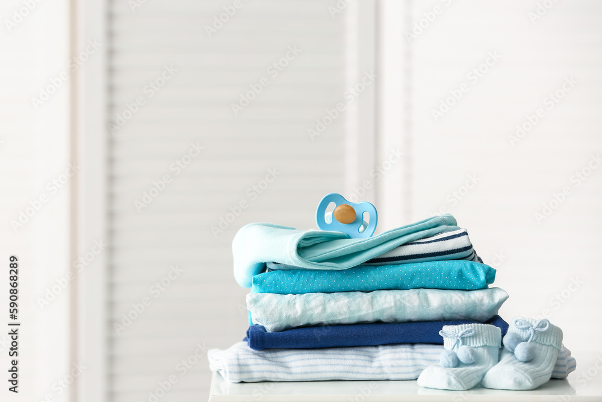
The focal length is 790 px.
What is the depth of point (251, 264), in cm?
59.5
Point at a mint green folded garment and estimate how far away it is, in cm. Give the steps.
Position in the image: (371, 307)
Edges: (248, 309), (507, 298)
Size in pixels = sqrt((507 - 248)^2 + (309 - 298)^2) = 259 px
Actual size ≈ 18.1 cm
Depth = focal length * actual size / size in pixels = 790 * 18.1 / 259 = 55.2 cm
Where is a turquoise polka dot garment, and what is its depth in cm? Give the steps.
Position in the image: (378, 278)
Edges: (253, 283), (493, 274)
Size in pixels = sqrt((493 - 253)^2 + (283 - 274)^2) = 240 px
Actual size ≈ 17.2 cm
Depth = focal length * actual size / size in pixels = 790 * 17.2 / 240 = 56.6 cm
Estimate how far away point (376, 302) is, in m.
0.557
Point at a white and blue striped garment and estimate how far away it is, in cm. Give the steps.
Position in the image: (339, 363)
Edges: (210, 363), (574, 360)
Size in pixels = sqrt((574 - 210)^2 + (363 - 360)^2) = 364 px
Actual size ≈ 25.2 cm
Depth = focal length * actual size / size in pixels = 790 * 25.2 / 364 = 54.7 cm
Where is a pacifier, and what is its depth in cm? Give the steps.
Position in the image: (346, 216)
Edges: (316, 209), (375, 224)
Size in pixels = sqrt((375 - 316)^2 + (224 - 209)^2) = 61 px
Actual size ≈ 4.8 cm
Depth = focal length * actual size / size in pixels = 790 * 4.8 / 61 = 62.2 cm
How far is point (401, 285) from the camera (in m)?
0.570
